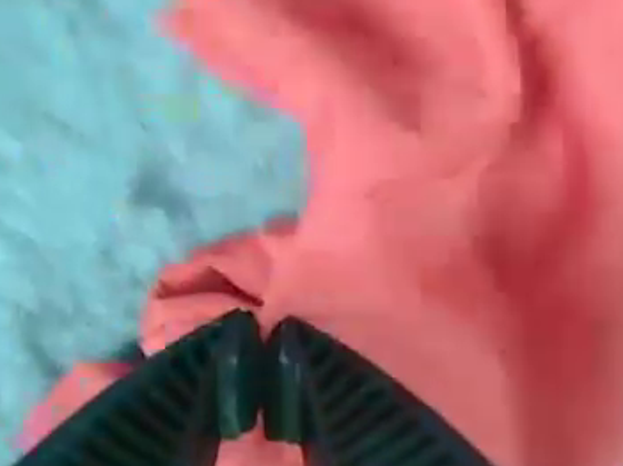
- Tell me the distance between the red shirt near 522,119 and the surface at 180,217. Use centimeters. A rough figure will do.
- 9 cm
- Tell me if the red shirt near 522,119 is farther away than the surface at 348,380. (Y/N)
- Y
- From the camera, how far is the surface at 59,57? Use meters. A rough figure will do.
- 0.18 m
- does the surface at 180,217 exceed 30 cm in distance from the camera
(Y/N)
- N
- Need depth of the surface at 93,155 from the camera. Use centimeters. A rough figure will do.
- 20 cm
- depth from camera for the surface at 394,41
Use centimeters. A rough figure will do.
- 17 cm
